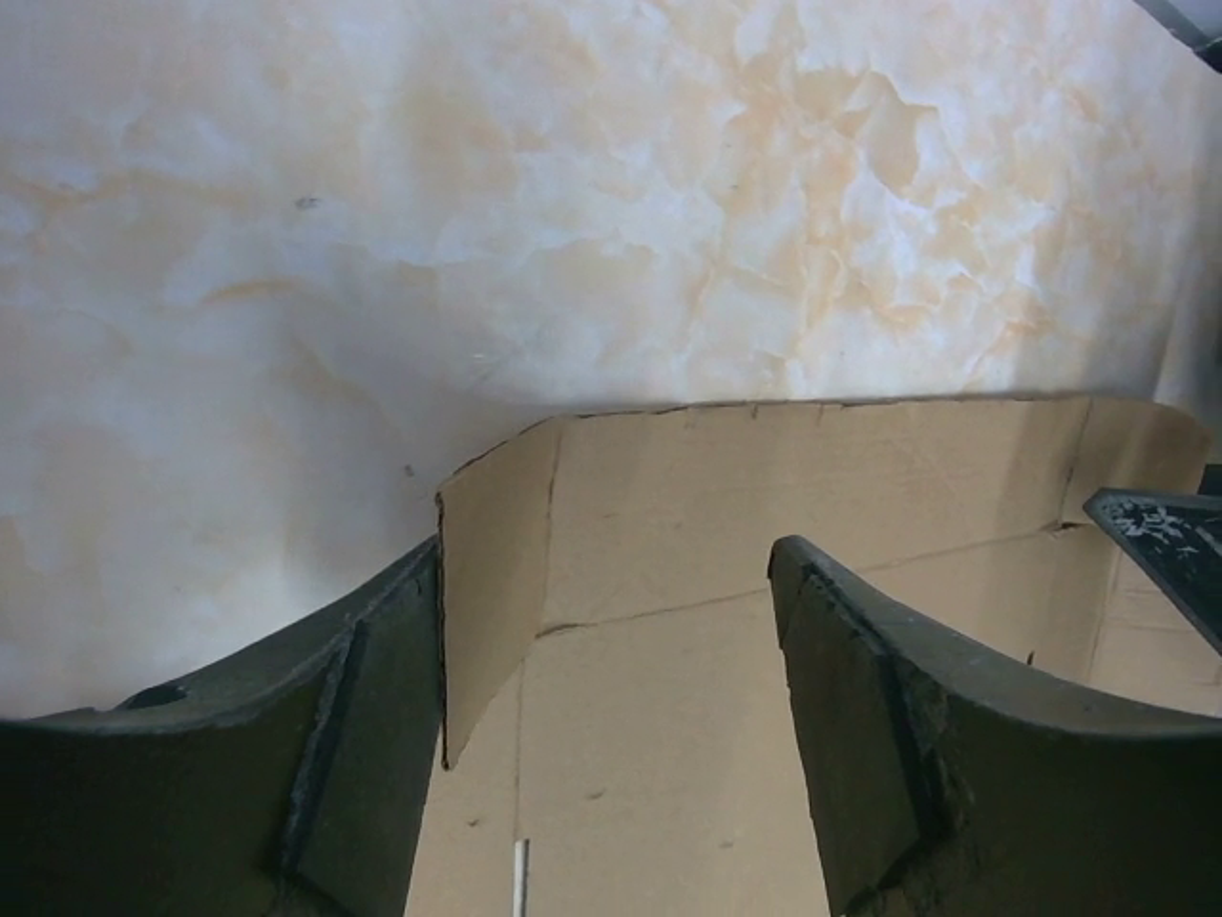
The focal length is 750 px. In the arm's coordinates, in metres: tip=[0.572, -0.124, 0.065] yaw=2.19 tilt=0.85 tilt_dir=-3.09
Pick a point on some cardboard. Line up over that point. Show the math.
Cardboard: pixel (608, 539)
Going straight down, the gripper lands at: (542, 513)
Error right in the image ≈ 0.020 m
Error up in the image ≈ -0.011 m
Image right, in the arm's axes = (cos(yaw), sin(yaw)) = (cos(2.19), sin(2.19)) = (-0.580, 0.814)
Image up, in the arm's axes = (-sin(yaw), cos(yaw)) = (-0.814, -0.580)
Move = error right · image right + error up · image up = 0.020 · (-0.580, 0.814) + (-0.011) · (-0.814, -0.580) = (-0.003, 0.023) m
New position = tip + move = (0.572, -0.124) + (-0.003, 0.023) = (0.569, -0.101) m
Length of the move = √((-0.003)² + 0.023²) = 0.023 m
Lined up already (within 0.02 m)? 0.023 ≥ 0.02, so no
